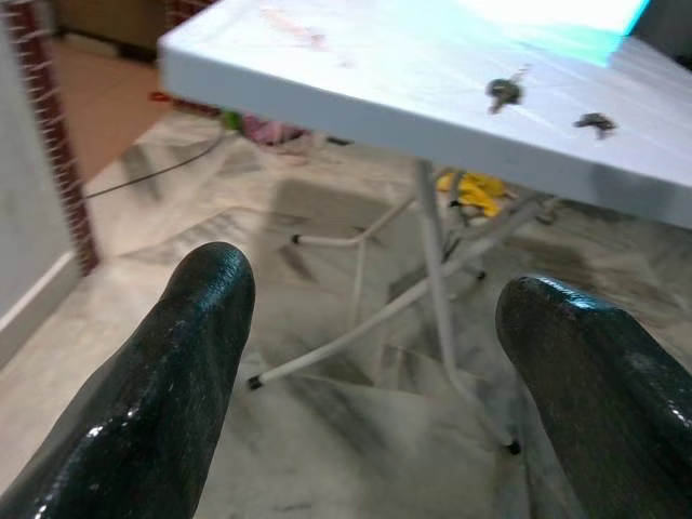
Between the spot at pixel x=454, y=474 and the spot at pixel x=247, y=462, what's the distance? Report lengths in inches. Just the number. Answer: 16.2
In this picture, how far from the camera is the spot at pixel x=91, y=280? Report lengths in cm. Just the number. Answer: 100.8
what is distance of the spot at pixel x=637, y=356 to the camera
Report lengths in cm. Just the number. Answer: 6.7
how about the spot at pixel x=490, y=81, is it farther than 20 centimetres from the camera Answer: Yep.
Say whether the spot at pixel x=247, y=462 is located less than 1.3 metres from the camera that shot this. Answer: Yep.
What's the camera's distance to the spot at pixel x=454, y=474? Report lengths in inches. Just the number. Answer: 34.2
